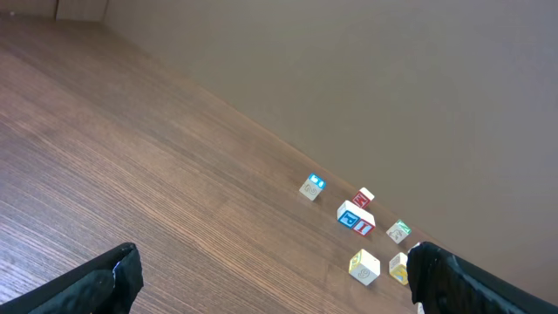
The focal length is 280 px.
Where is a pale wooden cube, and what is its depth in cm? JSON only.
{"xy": [398, 262], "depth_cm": 44.1}
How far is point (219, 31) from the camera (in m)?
0.570
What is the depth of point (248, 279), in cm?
29.7
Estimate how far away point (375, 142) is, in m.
0.589
